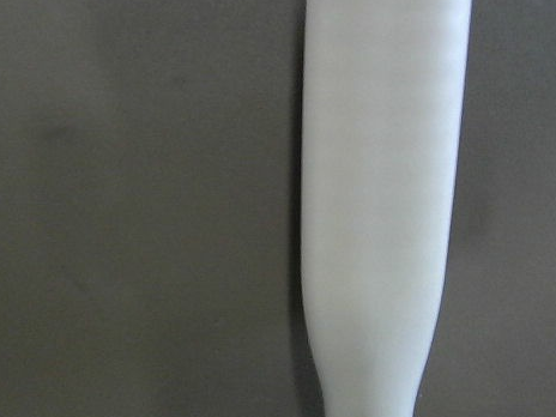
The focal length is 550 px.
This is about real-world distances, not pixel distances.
line length the point at column 302, row 314 to the point at column 171, row 315 = 5.8 centimetres
direct distance the point at column 503, row 396–the point at column 103, row 213 = 19.3 centimetres
range to the point at column 62, row 379 = 25.5 centimetres
the point at column 103, row 213 camera distance = 23.9 centimetres
